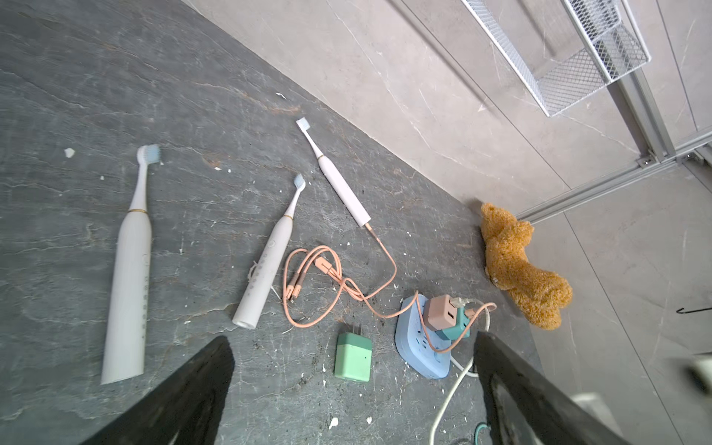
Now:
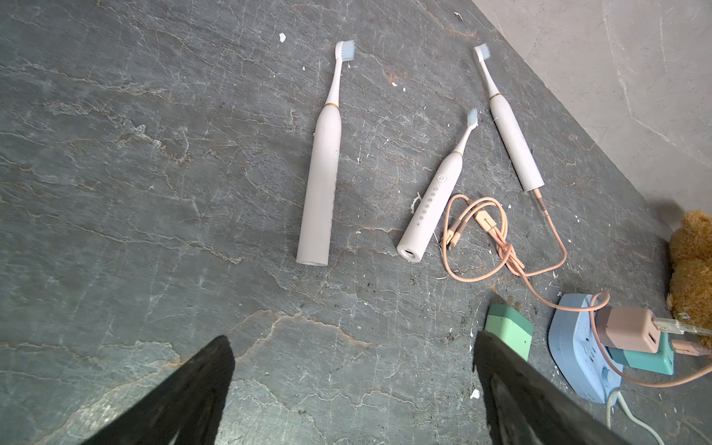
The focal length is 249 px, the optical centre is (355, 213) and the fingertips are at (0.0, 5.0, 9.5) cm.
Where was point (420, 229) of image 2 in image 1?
[250, 298]
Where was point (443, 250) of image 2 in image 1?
[284, 306]
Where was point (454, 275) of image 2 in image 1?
[298, 324]
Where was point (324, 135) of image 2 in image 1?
[126, 243]
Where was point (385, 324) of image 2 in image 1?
[228, 401]
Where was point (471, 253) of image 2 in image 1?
[316, 296]
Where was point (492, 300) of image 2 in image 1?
[340, 330]
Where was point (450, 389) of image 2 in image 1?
[307, 431]
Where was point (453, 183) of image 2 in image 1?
[284, 245]
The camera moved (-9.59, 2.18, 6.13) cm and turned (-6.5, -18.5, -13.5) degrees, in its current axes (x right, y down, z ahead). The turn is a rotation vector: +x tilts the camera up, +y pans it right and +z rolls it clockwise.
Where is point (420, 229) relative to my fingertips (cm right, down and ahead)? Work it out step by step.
Same point in image 1: (250, 298)
Lens distortion: small
Corrected for the turn = (250, 298) rotated by (6.5, 18.5, 13.5) degrees = (325, 247)
Disparity in x = 325 - 420 = -95 px
Pixels from centre = 325 - 355 = -30 px
Depth = (focal length * move right - pixels from centre * move ahead) / disparity = (249 * (-9.59) - (-30) * 6.13) / (-95) = (-2387.91 - (-183.9)) / (-95) = -2204.01 / (-95) = 23.2 cm
Right of the camera = (x - centre x) * depth / focal length = (420 - 355) * 23.2 / 249 = 6.1 cm
Down from the camera = (y - centre y) * depth / focal length = (229 - 213) * 23.2 / 249 = 1.5 cm
Offset = (right, down, depth) - fingertips = (6.1, 1.5, 23.2) - (0.0, 5.0, 9.5) = (6.1, -3.5, 13.7) cm
Between the fingers? no
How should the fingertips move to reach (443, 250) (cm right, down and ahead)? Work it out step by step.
Same point in image 1: (284, 306)
Lens distortion: small
Corrected for the turn = (284, 306) rotated by (6.5, 18.5, 13.5) degrees = (352, 263)
Disparity in x = 352 - 443 = -91 px
Pixels from centre = 352 - 355 = -3 px
Depth = (focal length * move right - pixels from centre * move ahead) / disparity = (249 * (-9.59) - (-3) * 6.13) / (-91) = (-2387.91 - (-18.39)) / (-91) = -2369.52 / (-91) = 26.0 cm
Right of the camera: about 9.2 cm
Down from the camera: about 3.7 cm
Offset = (right, down, depth) - fingertips = (9.2, 3.7, 26.0) - (0.0, 5.0, 9.5) = (9.2, -1.3, 16.5) cm
Between the fingers? no
